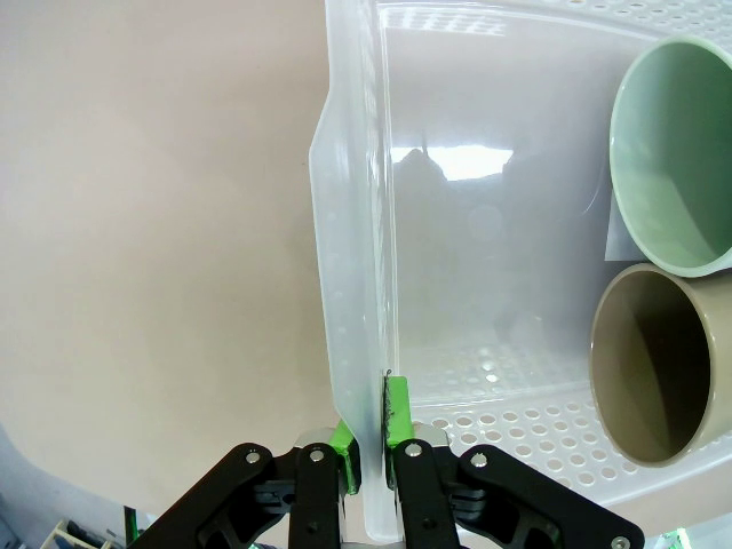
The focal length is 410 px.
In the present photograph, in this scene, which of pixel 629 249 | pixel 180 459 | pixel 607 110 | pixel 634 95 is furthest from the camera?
pixel 180 459

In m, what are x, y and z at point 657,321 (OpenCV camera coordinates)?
(0.155, 0.022, 0.181)

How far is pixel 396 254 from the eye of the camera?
0.21m

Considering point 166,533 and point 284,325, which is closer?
point 166,533

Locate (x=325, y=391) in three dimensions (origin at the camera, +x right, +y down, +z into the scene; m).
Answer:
(-0.023, 0.066, 0.239)

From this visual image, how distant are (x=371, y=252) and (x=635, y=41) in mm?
190

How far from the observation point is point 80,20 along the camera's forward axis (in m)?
0.17

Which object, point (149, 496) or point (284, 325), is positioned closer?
point (284, 325)

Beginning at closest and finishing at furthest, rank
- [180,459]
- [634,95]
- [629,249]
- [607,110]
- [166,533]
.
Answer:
[166,533] < [634,95] < [607,110] < [629,249] < [180,459]

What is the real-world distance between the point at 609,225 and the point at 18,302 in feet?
1.39

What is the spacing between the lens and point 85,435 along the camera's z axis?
11.57 inches

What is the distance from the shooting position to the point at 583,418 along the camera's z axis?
204mm

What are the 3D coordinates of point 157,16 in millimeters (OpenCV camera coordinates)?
(-112, -143, 172)

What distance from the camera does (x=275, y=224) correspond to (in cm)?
20.6

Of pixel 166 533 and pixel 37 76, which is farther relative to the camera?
pixel 37 76

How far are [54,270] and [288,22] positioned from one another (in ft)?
0.75

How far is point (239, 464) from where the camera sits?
0.314 feet

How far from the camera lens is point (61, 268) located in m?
0.23

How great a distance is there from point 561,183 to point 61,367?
377 millimetres

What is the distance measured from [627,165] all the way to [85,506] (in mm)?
3057

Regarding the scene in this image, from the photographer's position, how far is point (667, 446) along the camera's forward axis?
0.15m

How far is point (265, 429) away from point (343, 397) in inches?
6.79

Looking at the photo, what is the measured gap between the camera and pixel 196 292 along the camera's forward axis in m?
0.23
